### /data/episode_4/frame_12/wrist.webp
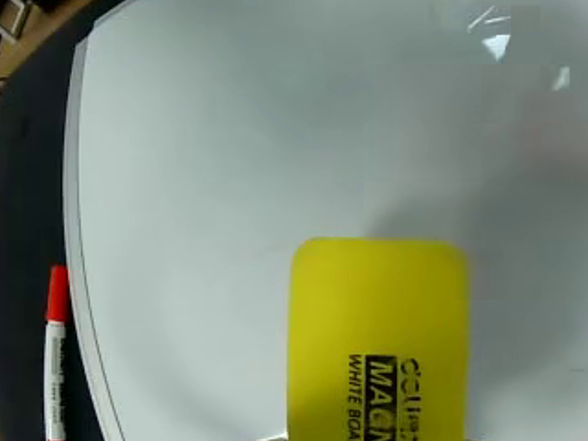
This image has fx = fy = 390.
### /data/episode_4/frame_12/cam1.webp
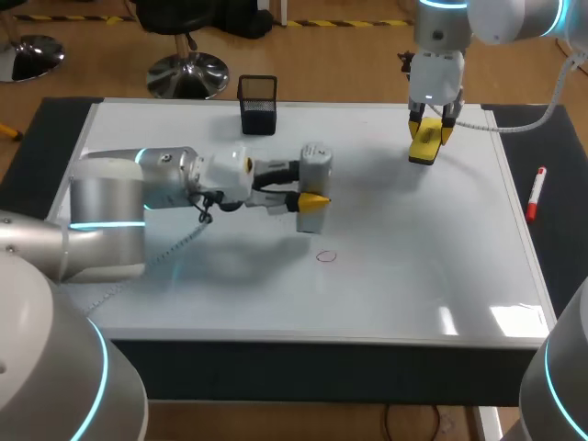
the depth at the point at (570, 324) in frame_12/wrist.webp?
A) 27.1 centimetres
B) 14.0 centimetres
B)
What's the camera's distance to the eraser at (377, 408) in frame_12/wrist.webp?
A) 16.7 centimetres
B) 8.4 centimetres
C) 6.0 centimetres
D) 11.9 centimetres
B)
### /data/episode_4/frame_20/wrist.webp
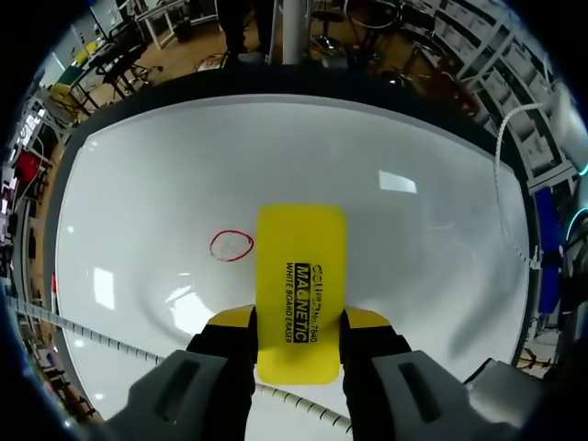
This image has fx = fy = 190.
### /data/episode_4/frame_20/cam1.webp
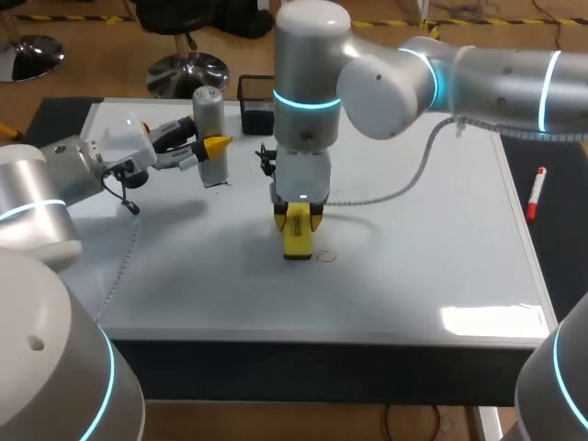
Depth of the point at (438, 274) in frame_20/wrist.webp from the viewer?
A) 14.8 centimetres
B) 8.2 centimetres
A)
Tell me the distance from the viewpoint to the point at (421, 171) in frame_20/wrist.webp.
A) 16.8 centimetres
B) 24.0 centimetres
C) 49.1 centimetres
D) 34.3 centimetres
A)
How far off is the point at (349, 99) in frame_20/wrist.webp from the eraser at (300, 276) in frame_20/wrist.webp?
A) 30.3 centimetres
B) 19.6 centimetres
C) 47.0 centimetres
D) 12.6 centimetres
B)
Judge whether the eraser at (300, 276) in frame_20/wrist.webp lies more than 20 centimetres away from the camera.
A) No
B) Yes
A)
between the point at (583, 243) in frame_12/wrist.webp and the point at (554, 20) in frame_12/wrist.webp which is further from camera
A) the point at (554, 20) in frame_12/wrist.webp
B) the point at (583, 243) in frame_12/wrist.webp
A)
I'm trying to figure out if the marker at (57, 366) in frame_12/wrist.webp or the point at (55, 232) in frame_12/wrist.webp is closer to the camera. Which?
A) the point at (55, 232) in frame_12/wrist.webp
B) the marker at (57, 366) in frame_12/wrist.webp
B)
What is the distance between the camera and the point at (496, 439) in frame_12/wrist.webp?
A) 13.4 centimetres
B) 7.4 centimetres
A)
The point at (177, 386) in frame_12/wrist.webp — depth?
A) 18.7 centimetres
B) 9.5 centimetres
A)
